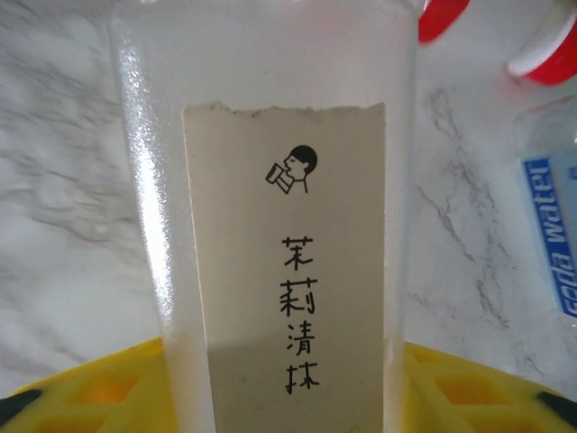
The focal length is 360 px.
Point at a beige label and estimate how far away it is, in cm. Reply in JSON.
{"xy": [287, 182], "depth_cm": 5.6}
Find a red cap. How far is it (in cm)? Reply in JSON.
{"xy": [442, 13], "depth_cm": 12.8}
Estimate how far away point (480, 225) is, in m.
0.17
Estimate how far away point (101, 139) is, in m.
0.17
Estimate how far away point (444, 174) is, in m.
0.17
